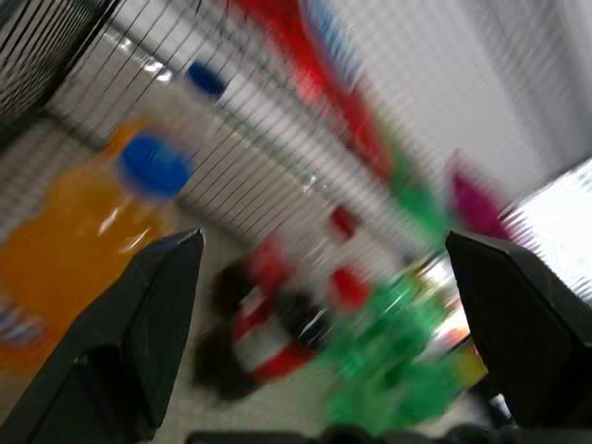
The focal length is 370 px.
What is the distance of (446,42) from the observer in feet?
1.48

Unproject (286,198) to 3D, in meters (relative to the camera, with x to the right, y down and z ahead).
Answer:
(-0.013, -0.035, 0.513)

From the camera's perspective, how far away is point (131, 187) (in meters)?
0.14

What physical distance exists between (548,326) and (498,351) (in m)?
0.02

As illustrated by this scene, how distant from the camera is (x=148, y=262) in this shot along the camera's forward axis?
76mm

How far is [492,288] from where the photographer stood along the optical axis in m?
0.08

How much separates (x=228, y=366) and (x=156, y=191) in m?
0.17

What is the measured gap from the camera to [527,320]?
7.0 centimetres

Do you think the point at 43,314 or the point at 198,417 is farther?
the point at 198,417

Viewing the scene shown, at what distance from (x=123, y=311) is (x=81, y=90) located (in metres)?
0.37

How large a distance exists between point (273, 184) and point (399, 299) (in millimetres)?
224

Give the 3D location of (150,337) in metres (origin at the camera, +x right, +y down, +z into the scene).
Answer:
(-0.027, 0.021, 0.067)

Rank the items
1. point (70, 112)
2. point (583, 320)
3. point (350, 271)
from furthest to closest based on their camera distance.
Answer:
point (70, 112), point (350, 271), point (583, 320)

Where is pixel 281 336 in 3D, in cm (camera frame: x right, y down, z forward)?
(-0.9, 7.6, 24.4)

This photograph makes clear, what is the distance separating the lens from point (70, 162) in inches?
13.02

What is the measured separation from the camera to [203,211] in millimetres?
446

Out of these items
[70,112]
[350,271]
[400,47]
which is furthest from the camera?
[400,47]

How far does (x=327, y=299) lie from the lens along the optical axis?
0.797 ft

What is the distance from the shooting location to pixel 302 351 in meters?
0.25

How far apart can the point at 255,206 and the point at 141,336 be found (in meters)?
0.44

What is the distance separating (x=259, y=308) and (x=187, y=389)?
0.334 feet

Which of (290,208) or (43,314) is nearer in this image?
(43,314)

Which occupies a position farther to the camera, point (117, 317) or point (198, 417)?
point (198, 417)
